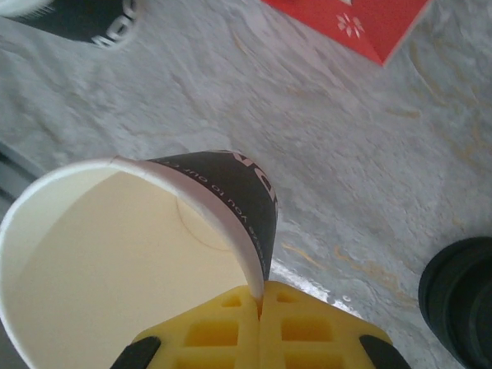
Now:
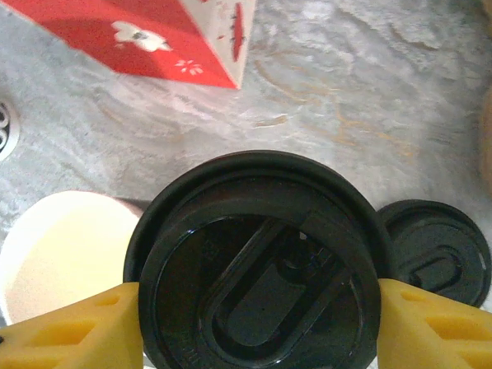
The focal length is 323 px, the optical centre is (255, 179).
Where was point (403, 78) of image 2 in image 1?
out of view
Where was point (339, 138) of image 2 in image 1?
[464, 155]
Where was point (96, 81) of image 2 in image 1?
[235, 2]
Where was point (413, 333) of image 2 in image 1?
on the gripper
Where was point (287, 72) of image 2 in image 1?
[440, 68]
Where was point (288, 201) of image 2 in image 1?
moved
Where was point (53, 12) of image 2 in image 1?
out of view
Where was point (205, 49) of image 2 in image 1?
[402, 19]
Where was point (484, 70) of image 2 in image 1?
out of view
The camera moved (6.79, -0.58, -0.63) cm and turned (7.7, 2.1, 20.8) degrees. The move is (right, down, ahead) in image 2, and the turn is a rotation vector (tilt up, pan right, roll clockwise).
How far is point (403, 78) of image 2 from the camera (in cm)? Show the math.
In image 1: out of view, so can't triangulate
Depth ~ 23.9 cm
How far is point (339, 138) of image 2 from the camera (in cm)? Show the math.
In image 1: (464, 155)
Lens distortion: small
With the camera's turn undone = (464, 155) rotated by (-7.7, -2.1, -20.8) degrees = (431, 130)
Disparity in x = 431 - 339 = 92 px
Pixels from centre = 431 - 255 = 176 px
Depth = (focal length * move right - pixels from centre * move ahead) / disparity = (323 * 6.79 - 176 * (-0.63)) / 92 = (2193.17 - (-110.88)) / 92 = 2304.05 / 92 = 25.0 cm
